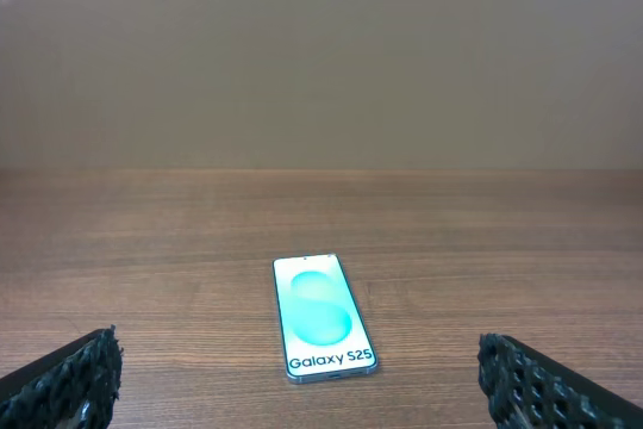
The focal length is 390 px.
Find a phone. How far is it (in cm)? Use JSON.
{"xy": [329, 352], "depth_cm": 29.9}
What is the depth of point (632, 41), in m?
0.535
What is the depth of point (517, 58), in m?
0.537
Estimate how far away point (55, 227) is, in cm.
45.5
